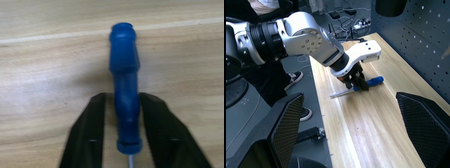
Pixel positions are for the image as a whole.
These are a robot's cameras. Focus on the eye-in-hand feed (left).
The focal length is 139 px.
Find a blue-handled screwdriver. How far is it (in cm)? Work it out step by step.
Pixel: (125, 105)
Opposite edges: (123, 23), (127, 154)
Apparent span = √((127 − 123)² + (154 − 23)²) = 131 px
Real span ≈ 8.9 cm
Depth = focal length × real span / apparent span = 139 × 8.9 / 131 = 9.4 cm
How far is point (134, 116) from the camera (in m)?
0.092
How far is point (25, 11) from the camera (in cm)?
10.9
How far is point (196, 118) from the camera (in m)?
0.111
